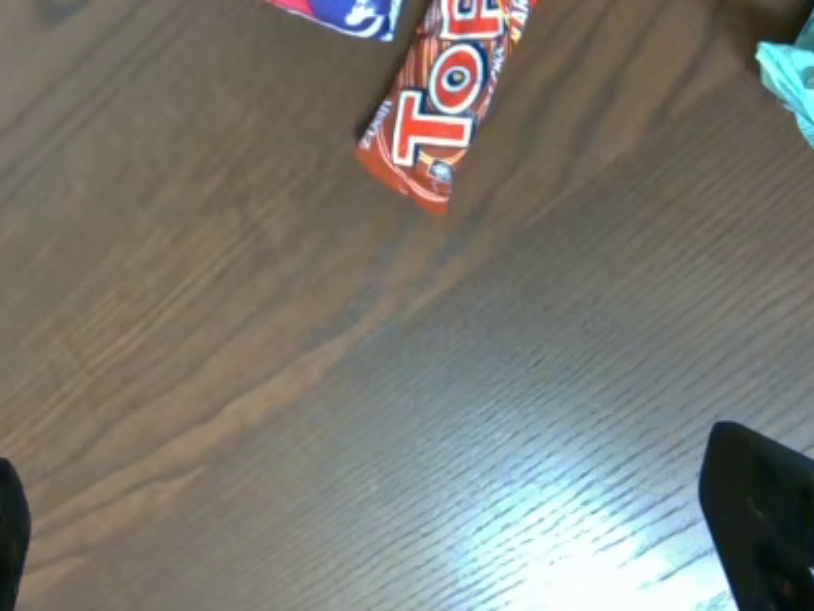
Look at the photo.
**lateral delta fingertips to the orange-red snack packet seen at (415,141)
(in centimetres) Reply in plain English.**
To line the gripper up with the orange-red snack packet seen at (415,141), it needs to move 3.1 centimetres to the right.

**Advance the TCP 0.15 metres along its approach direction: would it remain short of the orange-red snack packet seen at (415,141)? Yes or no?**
Yes

